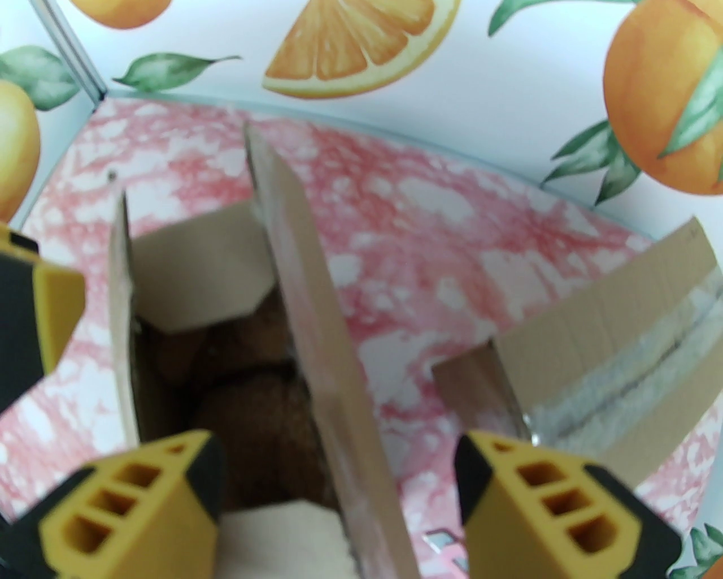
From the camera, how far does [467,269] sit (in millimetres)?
359

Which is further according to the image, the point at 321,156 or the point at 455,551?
the point at 321,156

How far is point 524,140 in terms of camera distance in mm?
366

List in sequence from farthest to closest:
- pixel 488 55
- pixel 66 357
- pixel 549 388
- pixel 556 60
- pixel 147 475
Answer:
pixel 66 357, pixel 488 55, pixel 556 60, pixel 549 388, pixel 147 475

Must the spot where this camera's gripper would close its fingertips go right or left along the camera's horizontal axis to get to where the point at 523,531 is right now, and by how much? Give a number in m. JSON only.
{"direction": "right", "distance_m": 0.032}

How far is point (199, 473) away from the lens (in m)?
0.074

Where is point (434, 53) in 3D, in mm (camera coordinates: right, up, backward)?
(94, 214, -314)

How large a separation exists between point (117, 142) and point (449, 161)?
467 millimetres

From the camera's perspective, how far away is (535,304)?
0.341 meters

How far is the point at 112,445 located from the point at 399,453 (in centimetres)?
29.7

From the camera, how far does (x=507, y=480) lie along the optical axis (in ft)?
0.202

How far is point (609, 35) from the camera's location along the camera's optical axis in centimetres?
19.7

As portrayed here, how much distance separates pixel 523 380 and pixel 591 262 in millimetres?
281

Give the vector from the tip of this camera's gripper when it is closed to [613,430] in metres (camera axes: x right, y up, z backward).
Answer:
(0.145, -0.036, -0.053)

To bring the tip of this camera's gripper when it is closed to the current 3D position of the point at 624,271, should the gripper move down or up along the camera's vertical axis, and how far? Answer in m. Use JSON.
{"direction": "up", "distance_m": 0.049}

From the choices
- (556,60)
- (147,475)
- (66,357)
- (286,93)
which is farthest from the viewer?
(286,93)

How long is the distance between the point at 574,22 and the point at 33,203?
2.487 ft

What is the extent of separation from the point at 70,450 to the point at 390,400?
14.67 inches

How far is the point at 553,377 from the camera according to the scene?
0.159 m

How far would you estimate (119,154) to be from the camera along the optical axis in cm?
45.3

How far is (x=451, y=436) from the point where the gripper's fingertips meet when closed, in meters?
0.255

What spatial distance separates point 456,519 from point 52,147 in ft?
2.668

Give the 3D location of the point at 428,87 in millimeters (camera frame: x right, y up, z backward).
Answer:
(96, 197, -358)

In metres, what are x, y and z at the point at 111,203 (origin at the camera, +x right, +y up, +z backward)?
(-0.299, 0.089, -0.421)

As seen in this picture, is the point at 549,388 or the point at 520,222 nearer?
the point at 549,388

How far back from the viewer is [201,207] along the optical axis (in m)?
0.405

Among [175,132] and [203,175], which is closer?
[203,175]
